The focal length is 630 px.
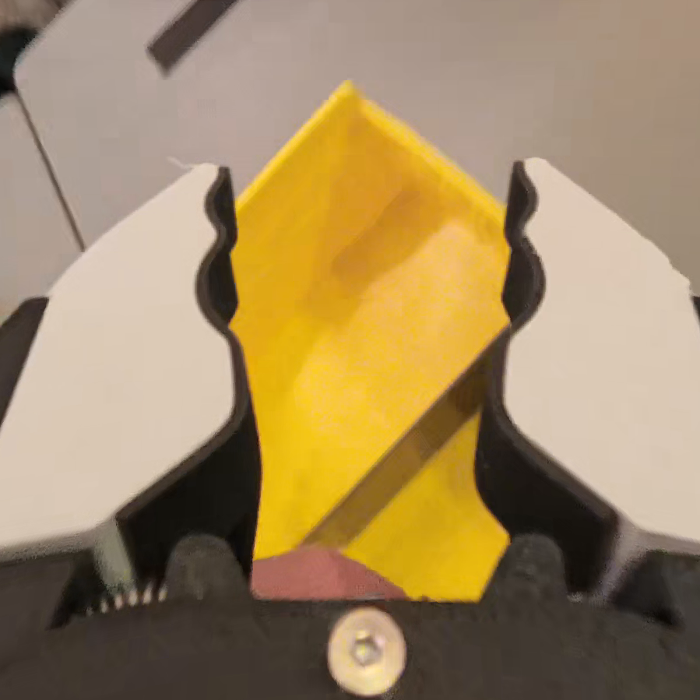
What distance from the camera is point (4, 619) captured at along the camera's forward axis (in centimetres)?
6.2

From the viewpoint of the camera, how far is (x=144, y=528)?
0.07 metres

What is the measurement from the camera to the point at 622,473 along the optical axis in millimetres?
69

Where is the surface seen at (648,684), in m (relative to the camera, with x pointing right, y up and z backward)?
(0.023, -0.024, -0.053)

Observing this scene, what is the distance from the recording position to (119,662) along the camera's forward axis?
5.5 centimetres

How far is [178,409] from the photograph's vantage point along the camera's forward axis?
77mm

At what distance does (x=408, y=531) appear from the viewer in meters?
0.38

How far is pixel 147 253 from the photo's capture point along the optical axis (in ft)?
0.32

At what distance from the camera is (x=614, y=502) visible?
2.64 inches

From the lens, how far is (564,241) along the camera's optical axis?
0.320ft

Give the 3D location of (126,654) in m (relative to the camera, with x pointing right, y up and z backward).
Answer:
(-0.017, -0.022, -0.056)
